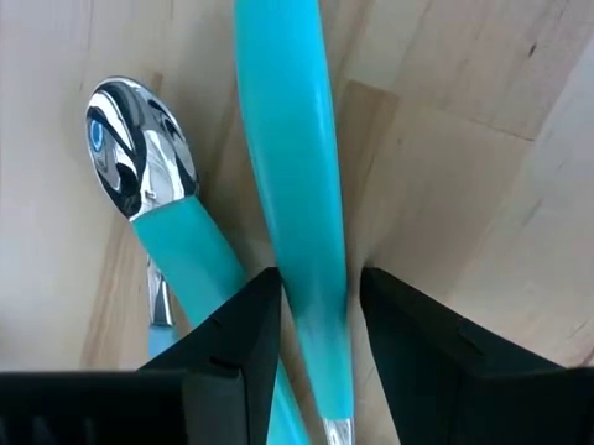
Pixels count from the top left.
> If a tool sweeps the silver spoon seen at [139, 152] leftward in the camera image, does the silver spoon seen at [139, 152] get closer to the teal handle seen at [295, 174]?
No.
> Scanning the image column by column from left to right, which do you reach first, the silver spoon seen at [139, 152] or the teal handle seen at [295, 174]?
The silver spoon.
